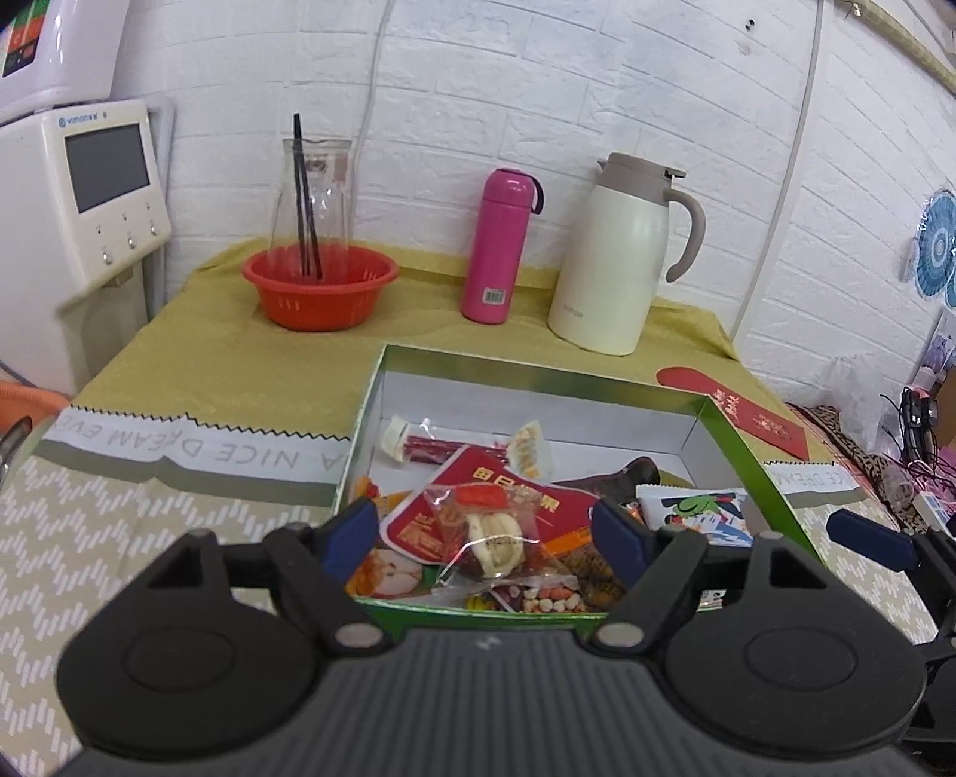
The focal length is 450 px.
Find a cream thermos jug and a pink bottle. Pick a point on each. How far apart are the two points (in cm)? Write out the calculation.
Cream thermos jug: at (622, 257), depth ~ 51.2 cm
Pink bottle: at (499, 239), depth ~ 52.1 cm
Difference in the image plane ~ 15.2 cm
Depth difference = 52.1 - 51.2 = 0.9 cm
Distance = sqrt(difference in the image plane**2 + depth difference**2) = sqrt(15.2**2 + 0.9**2) = 15.2 cm
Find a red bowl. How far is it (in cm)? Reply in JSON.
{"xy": [320, 290], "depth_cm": 40.7}
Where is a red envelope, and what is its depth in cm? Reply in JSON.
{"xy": [753, 419], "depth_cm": 50.3}
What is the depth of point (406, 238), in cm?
57.7
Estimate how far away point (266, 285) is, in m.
0.400
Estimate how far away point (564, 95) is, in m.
0.490
